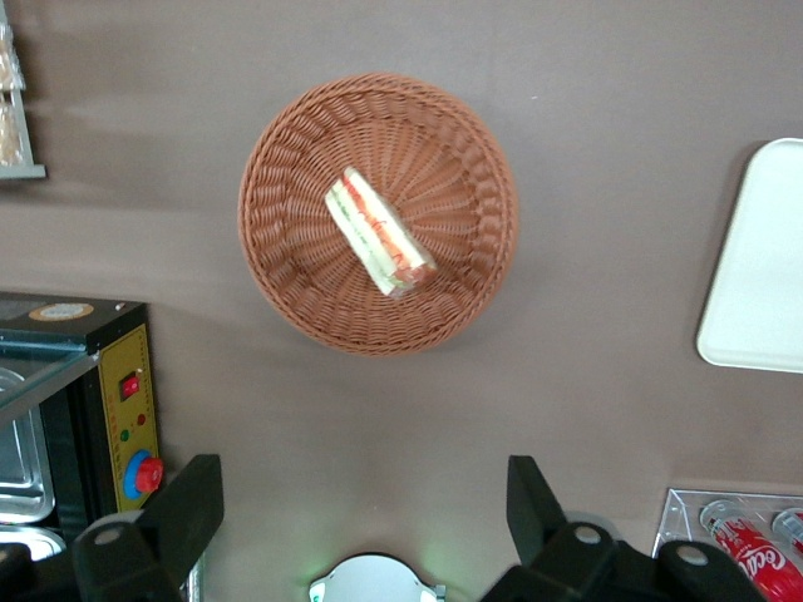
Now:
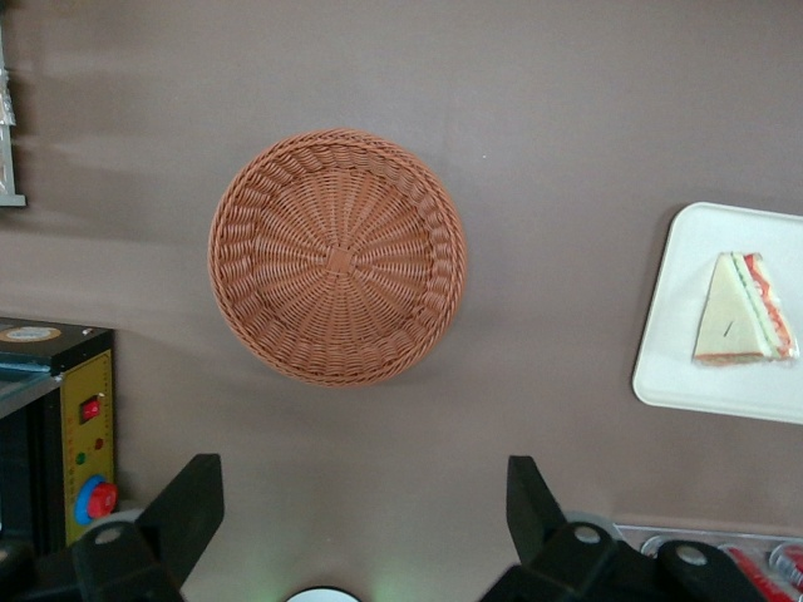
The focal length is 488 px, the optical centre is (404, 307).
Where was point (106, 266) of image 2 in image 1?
[133, 237]
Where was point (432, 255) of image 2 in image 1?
[478, 211]
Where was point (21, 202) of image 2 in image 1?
[41, 173]
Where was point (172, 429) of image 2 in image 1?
[212, 402]
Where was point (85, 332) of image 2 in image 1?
[118, 308]
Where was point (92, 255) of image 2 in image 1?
[118, 226]
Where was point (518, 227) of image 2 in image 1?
[573, 176]
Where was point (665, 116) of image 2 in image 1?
[747, 35]
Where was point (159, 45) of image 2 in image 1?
out of view
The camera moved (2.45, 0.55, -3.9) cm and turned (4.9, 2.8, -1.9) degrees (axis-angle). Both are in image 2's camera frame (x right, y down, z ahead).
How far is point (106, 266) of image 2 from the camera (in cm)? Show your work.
In image 1: (133, 237)
Lens distortion: small
Without the rotation = (133, 237) rotated by (-4.9, -2.8, 1.9) degrees = (106, 268)
Parallax in y = 268 - 266 = 2 px, too small to triangulate
Depth by eye: about 60.3 cm
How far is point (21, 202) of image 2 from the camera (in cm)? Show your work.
In image 1: (41, 173)
Lens distortion: small
Without the rotation = (41, 173) rotated by (-4.9, -2.8, 1.9) degrees = (15, 200)
Parallax in x = 15 - 21 = -6 px, too small to triangulate
Depth by eye: about 57.2 cm
